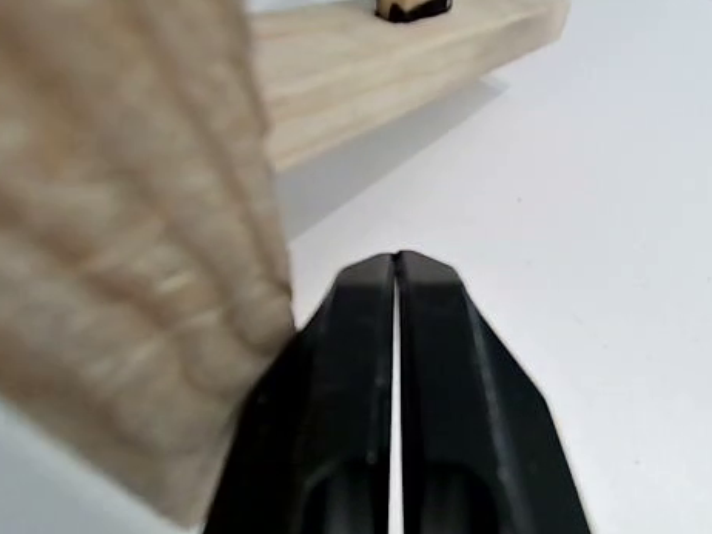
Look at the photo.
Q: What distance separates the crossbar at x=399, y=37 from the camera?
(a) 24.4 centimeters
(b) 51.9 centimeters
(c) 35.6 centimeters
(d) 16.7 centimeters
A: d
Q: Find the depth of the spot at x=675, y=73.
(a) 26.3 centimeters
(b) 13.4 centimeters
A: a
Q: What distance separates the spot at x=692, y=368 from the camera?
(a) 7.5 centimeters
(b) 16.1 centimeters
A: b
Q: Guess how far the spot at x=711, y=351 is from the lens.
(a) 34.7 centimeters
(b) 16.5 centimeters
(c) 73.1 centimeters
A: b
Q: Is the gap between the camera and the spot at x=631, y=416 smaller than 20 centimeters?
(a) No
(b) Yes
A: b
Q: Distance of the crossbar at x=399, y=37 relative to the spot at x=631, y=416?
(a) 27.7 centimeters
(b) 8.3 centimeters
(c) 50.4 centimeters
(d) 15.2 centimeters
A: d
